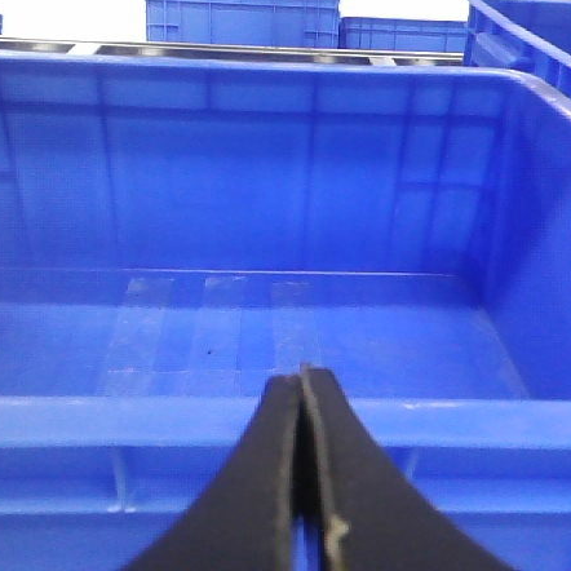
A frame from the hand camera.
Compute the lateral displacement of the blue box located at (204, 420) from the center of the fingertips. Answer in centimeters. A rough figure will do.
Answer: 2 to the left
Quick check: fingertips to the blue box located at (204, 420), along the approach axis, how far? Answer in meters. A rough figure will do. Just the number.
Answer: 0.02
